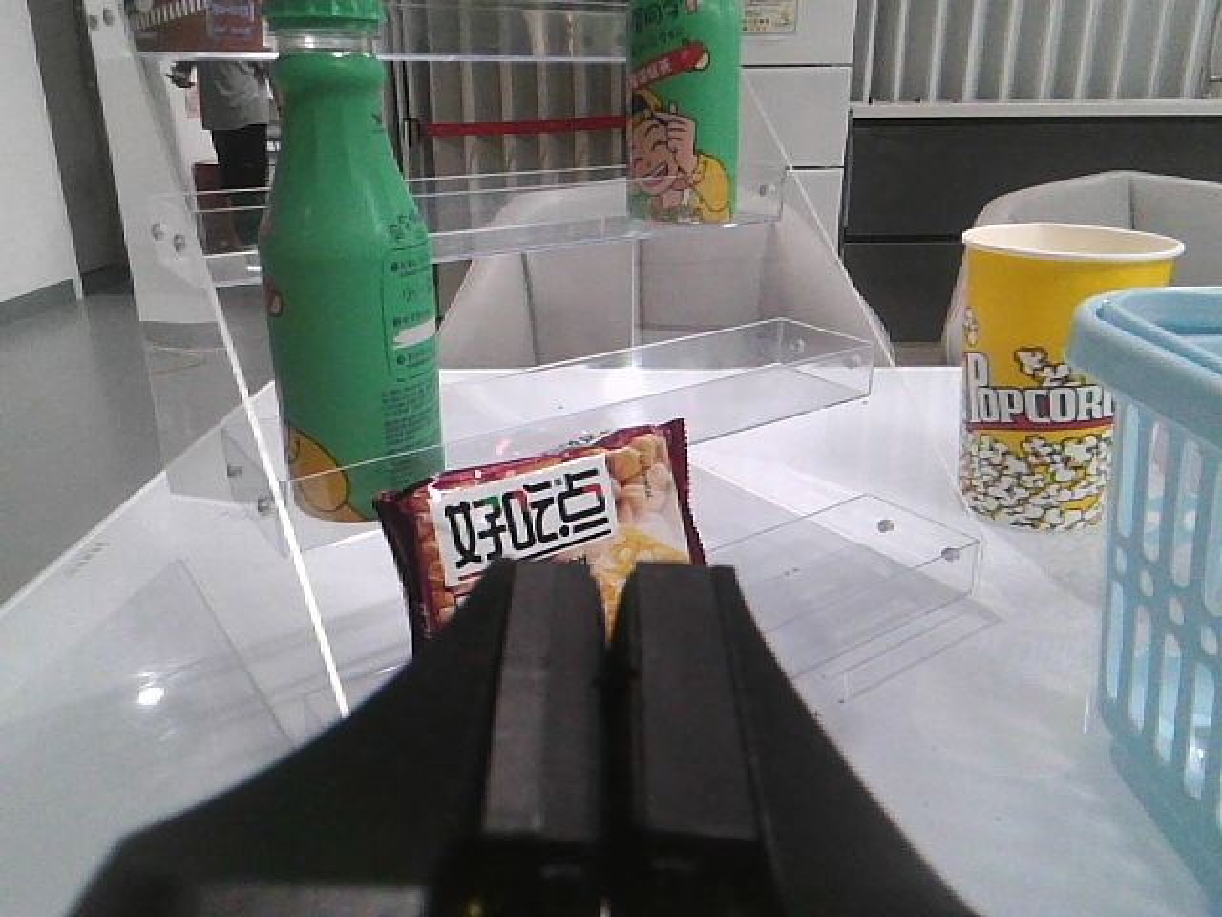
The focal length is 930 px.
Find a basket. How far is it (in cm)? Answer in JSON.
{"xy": [1148, 342], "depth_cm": 31.4}
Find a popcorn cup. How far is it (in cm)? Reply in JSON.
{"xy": [1037, 419], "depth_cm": 56.9}
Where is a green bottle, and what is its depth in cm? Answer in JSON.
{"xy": [346, 253], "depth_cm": 35.2}
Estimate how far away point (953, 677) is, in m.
0.45
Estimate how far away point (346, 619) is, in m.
0.51
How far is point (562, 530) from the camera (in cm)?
37.7
